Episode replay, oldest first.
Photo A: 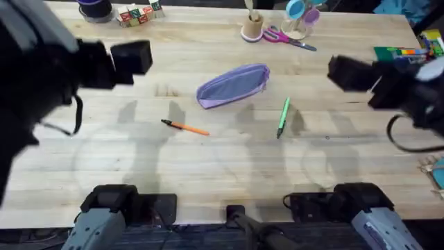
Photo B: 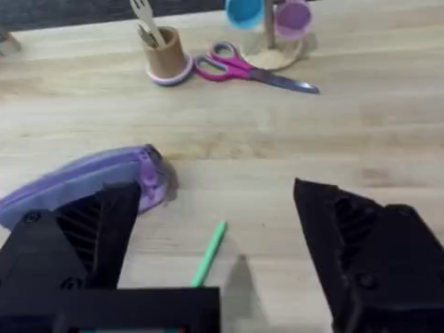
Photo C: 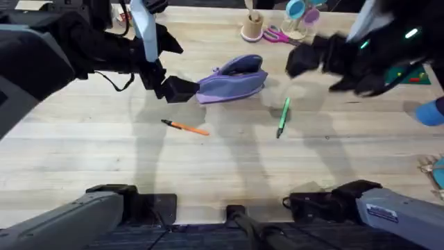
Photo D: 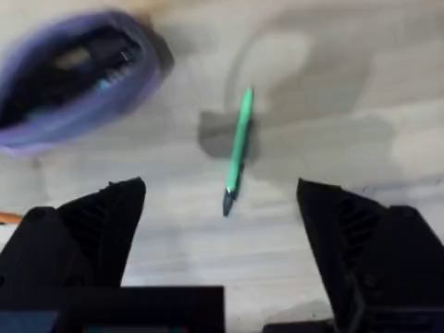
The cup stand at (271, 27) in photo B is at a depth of 50.5 cm.
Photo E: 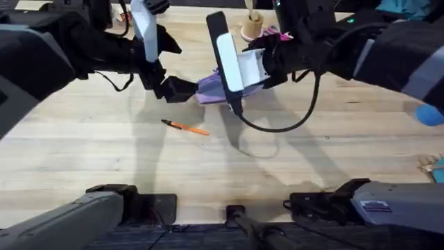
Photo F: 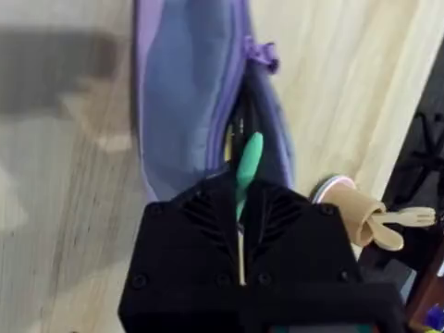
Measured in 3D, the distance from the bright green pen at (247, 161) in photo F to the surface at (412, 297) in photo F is 117.1 cm.
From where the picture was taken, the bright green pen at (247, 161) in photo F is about 20.5 cm away.
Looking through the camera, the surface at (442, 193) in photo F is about 258.4 cm away.
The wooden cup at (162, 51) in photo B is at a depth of 49.8 cm.
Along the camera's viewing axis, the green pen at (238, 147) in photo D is 35.8 cm out.
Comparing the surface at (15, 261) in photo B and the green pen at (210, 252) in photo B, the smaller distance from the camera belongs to the surface at (15, 261) in photo B.
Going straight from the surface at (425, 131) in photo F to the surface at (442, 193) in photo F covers 80.1 cm.
